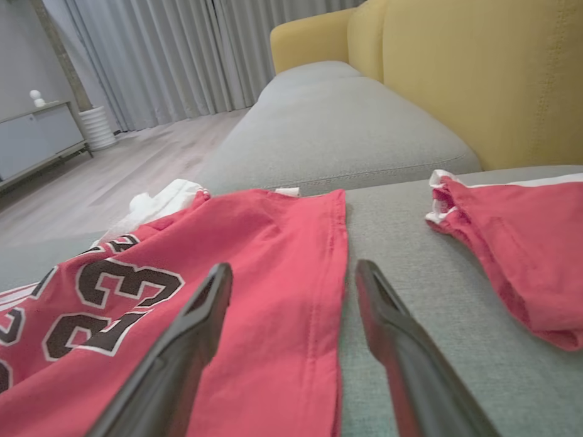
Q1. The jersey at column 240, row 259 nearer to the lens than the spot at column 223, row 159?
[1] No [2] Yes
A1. [2]

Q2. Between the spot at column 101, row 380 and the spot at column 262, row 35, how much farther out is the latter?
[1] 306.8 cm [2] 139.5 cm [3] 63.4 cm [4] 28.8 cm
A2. [1]

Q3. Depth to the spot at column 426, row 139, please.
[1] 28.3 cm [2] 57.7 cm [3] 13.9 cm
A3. [2]

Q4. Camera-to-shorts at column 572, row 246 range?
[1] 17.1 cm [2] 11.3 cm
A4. [1]

